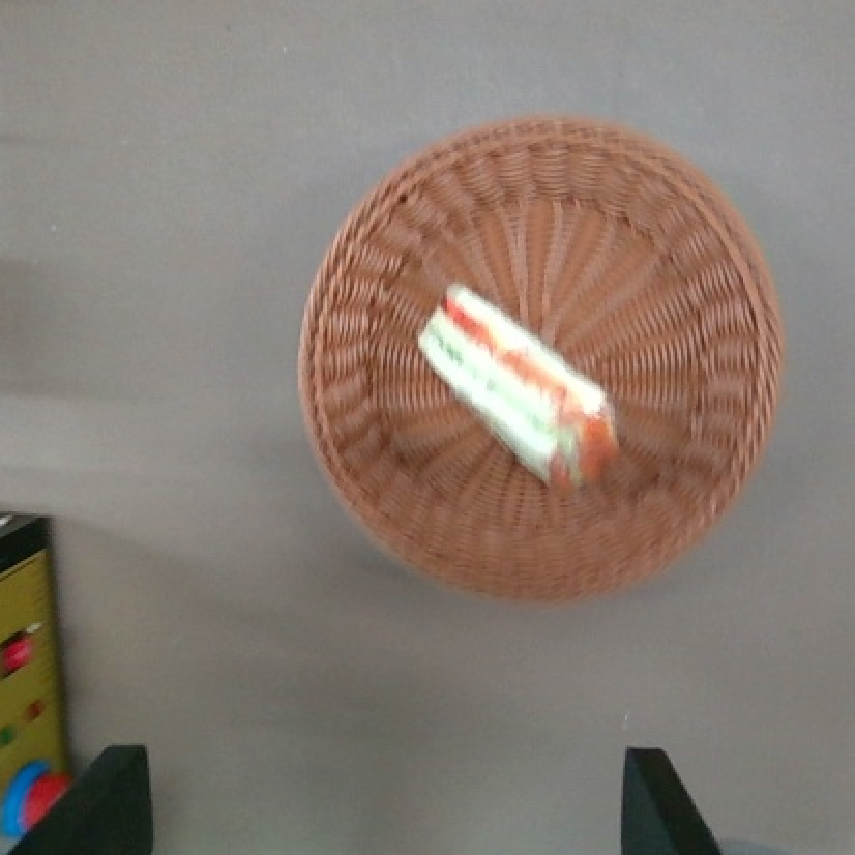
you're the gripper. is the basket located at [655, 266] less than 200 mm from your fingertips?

No

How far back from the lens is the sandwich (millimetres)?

443 mm

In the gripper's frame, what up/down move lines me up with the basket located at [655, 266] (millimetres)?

Up: 142 mm

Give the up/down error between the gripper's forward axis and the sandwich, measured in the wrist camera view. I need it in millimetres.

Up: 68 mm

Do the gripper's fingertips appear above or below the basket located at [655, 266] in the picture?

Below

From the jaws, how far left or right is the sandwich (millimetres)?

Right: 48 mm

